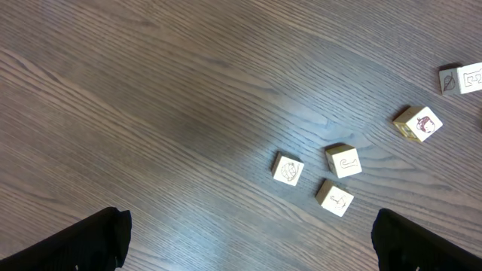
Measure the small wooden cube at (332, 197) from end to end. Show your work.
True size ≈ 3.8 cm
Edge pixels: (320, 189), (347, 207)
Apparent size = √((347 - 320)² + (207 - 189)²) = 32 px
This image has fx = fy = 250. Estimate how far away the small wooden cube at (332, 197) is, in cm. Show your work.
Depth = focal length · true size / apparent size = 250 · 3.8 / 32 = 29.7 cm
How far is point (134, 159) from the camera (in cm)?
33.5
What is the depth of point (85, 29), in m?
0.32
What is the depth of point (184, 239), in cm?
34.6
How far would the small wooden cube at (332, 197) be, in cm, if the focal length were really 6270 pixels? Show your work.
Depth = focal length · true size / apparent size = 6270 · 3.8 / 32 = 744.6 cm
